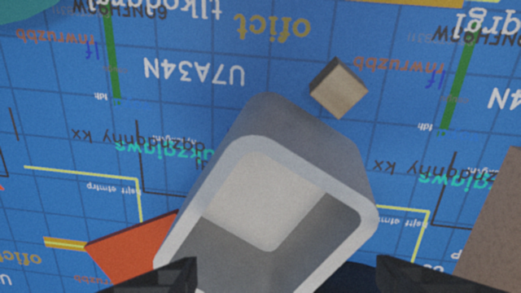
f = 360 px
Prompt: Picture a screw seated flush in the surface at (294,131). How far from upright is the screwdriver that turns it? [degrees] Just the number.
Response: 90

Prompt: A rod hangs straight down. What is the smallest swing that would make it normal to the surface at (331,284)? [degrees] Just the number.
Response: 83

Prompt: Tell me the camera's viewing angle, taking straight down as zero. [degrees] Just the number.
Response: 27

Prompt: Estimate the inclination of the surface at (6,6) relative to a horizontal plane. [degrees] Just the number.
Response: 21

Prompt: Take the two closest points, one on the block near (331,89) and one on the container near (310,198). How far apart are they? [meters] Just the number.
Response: 0.011

